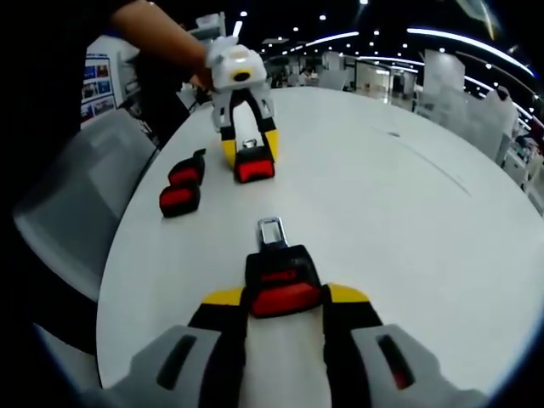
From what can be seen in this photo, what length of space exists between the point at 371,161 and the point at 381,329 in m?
0.27

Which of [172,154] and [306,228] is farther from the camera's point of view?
[172,154]

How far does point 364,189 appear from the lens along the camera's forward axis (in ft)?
0.69

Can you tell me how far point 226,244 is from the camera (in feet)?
0.54

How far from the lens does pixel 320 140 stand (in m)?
0.34

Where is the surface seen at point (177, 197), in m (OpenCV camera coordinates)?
(-0.119, -0.012, 0.187)

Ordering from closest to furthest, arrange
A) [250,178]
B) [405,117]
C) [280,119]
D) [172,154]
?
[250,178] → [172,154] → [280,119] → [405,117]

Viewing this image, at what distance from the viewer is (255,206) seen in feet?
0.66

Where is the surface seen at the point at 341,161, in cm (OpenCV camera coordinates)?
(10.0, -7.5, 26.9)

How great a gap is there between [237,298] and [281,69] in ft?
22.01

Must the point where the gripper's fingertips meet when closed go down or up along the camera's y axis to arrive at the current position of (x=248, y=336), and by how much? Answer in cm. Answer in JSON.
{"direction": "down", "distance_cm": 2.9}

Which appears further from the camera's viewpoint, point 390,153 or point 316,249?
point 390,153

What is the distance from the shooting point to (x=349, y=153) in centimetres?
28.9

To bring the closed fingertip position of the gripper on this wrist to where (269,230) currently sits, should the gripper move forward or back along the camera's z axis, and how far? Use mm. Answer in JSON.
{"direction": "forward", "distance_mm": 48}

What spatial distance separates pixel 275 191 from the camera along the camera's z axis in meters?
0.22

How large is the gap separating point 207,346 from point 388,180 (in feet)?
0.89

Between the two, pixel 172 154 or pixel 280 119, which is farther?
pixel 280 119

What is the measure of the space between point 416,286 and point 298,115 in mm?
543

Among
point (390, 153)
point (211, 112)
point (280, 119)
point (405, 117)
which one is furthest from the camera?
point (211, 112)

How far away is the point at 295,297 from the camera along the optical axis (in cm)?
10.0

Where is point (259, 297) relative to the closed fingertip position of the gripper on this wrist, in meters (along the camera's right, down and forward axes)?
(-0.016, -0.007, -0.026)

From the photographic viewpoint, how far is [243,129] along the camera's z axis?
1.425 ft

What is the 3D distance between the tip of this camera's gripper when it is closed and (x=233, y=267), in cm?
4.9

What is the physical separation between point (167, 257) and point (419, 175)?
1.243 feet

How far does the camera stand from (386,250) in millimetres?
144

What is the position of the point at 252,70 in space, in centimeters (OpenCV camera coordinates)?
(-3.4, -18.0, 18.4)

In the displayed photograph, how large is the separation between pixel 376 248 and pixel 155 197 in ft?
1.01
